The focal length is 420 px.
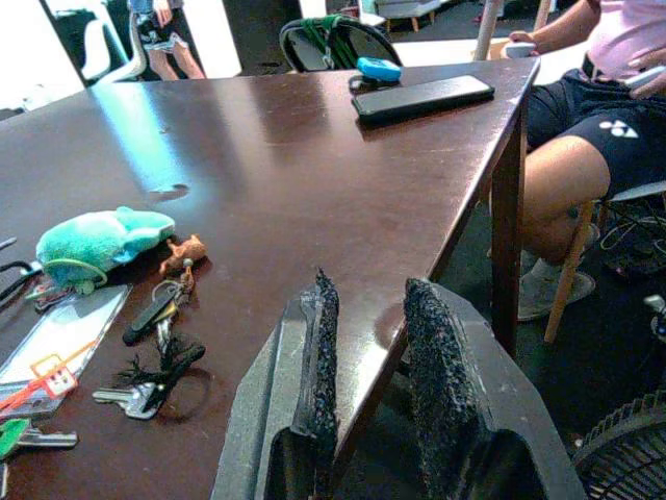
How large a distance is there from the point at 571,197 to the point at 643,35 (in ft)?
1.102

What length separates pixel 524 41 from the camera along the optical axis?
92.6 cm

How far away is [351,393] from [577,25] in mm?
1088

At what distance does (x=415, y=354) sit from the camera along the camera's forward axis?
0.316ft

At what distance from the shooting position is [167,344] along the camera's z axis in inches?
9.35

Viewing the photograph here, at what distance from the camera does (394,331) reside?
8.69 inches

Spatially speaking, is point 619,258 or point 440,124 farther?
point 619,258

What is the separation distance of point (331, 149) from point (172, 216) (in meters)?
0.177

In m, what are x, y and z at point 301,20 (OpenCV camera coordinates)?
(-0.072, -0.566, 1.056)

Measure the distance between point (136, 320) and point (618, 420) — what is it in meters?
0.365

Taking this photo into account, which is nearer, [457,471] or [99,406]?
[457,471]

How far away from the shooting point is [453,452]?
0.229 feet

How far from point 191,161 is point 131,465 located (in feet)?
1.244

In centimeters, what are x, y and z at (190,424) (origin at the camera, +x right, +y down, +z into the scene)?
(-6.6, 8.5, 19.8)

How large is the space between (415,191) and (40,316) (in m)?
0.297

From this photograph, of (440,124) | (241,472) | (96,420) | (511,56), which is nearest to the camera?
(241,472)

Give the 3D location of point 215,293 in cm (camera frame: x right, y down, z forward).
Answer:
(-7.6, 3.3, 28.0)

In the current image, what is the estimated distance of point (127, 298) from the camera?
0.298m

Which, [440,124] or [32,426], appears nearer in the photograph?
[32,426]

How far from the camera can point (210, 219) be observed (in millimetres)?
372

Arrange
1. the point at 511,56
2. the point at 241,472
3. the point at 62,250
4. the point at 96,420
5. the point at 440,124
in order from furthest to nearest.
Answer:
the point at 511,56, the point at 440,124, the point at 62,250, the point at 96,420, the point at 241,472

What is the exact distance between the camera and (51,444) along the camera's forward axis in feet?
0.678

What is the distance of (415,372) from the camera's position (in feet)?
0.308
